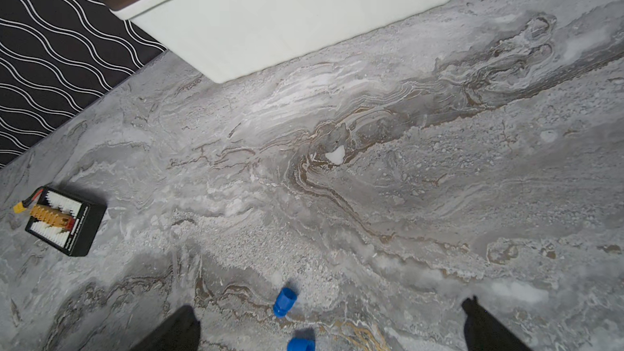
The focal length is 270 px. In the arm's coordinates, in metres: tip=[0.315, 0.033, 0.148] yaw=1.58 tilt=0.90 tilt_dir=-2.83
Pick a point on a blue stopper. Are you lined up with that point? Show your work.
Blue stopper: pixel (287, 297)
Spot straight below the gripper: (396, 303)
Offset right in the image ≈ -0.094 m
Offset up in the image ≈ 0.003 m
Image right, in the arm's axes = (cos(yaw), sin(yaw)) = (cos(1.58), sin(1.58)) = (-0.009, 1.000)
Image up, in the arm's axes = (-sin(yaw), cos(yaw)) = (-1.000, -0.009)
Move = offset right * image right + offset up * image up = -0.094 * (-0.009, 1.000) + 0.003 * (-1.000, -0.009) = (-0.002, -0.094) m
New position = tip + move = (0.315, 0.033) + (-0.002, -0.094) = (0.313, -0.061) m
Length of the move = sqrt((-0.002)^2 + (-0.094)^2) = 0.094 m
Lined up (within 0.02 m)? 0.094 >= 0.02, so no
